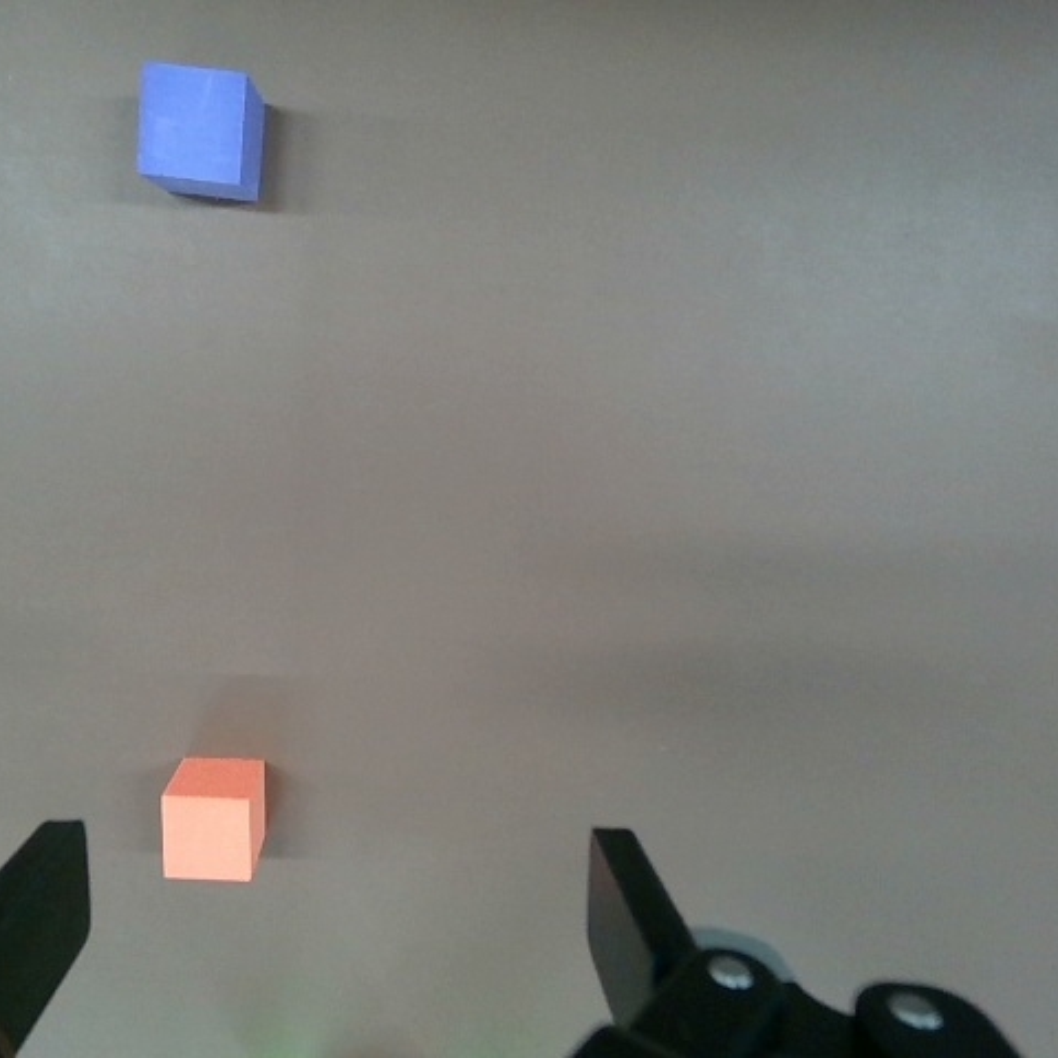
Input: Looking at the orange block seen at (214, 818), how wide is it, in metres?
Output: 0.07 metres
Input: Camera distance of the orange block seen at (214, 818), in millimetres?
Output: 579 millimetres
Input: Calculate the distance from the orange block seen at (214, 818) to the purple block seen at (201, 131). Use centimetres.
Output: 43 centimetres
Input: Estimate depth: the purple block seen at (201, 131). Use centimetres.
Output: 48 centimetres
